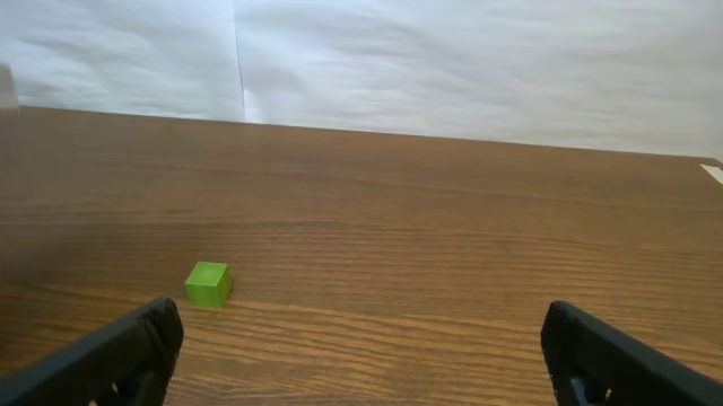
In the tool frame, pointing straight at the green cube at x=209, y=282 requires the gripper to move down.
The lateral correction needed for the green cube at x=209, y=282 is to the left.
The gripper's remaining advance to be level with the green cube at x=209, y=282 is 16cm.
